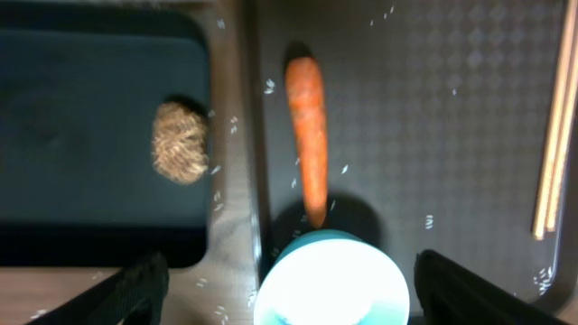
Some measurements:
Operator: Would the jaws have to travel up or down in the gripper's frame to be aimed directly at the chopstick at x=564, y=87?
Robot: up
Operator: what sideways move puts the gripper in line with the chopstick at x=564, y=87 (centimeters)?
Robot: right by 23.4 centimeters
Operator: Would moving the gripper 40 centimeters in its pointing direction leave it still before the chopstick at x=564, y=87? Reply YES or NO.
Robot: NO
